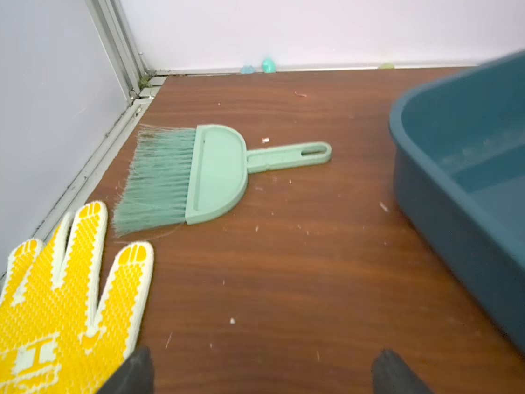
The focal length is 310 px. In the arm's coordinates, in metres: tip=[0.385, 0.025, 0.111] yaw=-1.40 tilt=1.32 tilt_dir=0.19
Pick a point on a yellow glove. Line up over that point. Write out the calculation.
Yellow glove: pixel (43, 309)
Spot straight below the gripper: below the image
Offset right in the image ≈ -0.158 m
Offset up in the image ≈ 0.069 m
Image right, in the arm's axes = (cos(yaw), sin(yaw)) = (cos(-1.40), sin(-1.40)) = (0.170, -0.985)
Image up, in the arm's axes = (-sin(yaw), cos(yaw)) = (0.985, 0.170)
Move = offset right · image right + offset up · image up = -0.158 · (0.170, -0.985) + 0.069 · (0.985, 0.170) = (0.041, 0.167) m
Target = tip + move = (0.385, 0.025) + (0.041, 0.167) = (0.426, 0.192) m
Length of the move = √(0.041² + 0.167²) = 0.172 m
Already lined up (within 0.02 m)? 0.172 ≥ 0.02, so no
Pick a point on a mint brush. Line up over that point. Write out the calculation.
Mint brush: pixel (193, 175)
Spot straight below the gripper: below the image
Offset right in the image ≈ -0.066 m
Offset up in the image ≈ 0.180 m
Image right, in the arm's axes = (cos(yaw), sin(yaw)) = (cos(-1.40), sin(-1.40)) = (0.170, -0.985)
Image up, in the arm's axes = (-sin(yaw), cos(yaw)) = (0.985, 0.170)
Move = offset right · image right + offset up · image up = -0.066 · (0.170, -0.985) + 0.180 · (0.985, 0.170) = (0.166, 0.096) m
Target = tip + move = (0.385, 0.025) + (0.166, 0.096) = (0.551, 0.121) m
Length of the move = √(0.166² + 0.096²) = 0.192 m
Already lined up (within 0.02 m)? 0.192 ≥ 0.02, so no
